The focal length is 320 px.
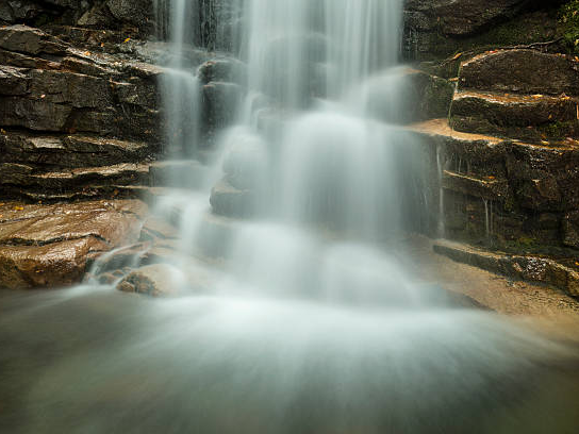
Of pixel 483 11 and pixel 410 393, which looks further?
pixel 483 11

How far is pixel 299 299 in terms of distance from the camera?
15.6 ft

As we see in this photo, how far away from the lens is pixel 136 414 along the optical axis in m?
2.66

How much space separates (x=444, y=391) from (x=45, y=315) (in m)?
4.91

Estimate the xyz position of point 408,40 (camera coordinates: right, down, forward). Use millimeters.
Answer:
(2836, -4201, 7422)

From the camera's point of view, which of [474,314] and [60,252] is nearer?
[474,314]

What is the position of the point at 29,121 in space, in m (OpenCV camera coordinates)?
(-5.91, -2.17, 7.47)

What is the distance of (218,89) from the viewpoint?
337 inches

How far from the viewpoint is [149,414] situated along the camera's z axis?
2.67 meters

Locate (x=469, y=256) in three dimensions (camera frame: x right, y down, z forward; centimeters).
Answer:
(273, 60, 466)

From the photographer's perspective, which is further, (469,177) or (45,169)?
(45,169)

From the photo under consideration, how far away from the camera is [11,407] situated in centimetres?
276

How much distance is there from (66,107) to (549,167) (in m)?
9.56

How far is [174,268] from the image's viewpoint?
204 inches

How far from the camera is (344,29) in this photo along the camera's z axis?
8200mm

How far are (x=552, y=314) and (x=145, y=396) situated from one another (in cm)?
465

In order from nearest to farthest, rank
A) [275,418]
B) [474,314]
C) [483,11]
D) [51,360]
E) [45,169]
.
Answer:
[275,418]
[51,360]
[474,314]
[483,11]
[45,169]

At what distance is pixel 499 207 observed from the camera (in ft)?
15.0

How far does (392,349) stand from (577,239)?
3163 mm

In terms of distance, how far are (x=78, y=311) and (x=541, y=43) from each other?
8.64 m

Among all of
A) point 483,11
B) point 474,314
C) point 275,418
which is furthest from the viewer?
point 483,11

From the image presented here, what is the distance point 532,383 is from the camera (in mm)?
2924

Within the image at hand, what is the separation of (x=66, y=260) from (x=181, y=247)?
1.72 m
